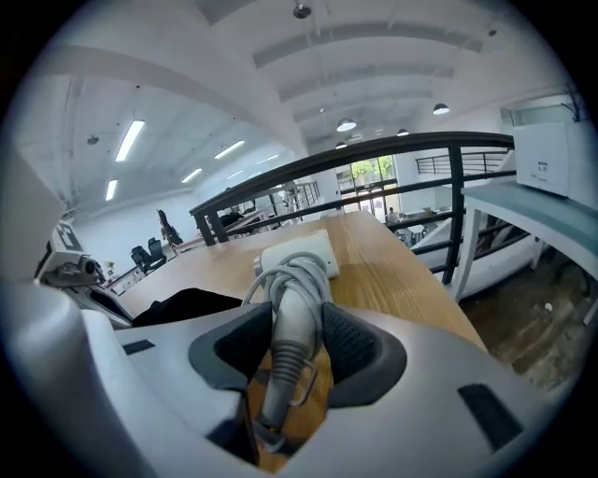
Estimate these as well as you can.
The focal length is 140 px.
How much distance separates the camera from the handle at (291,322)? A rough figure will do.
It's roughly 9 centimeters from the lens.
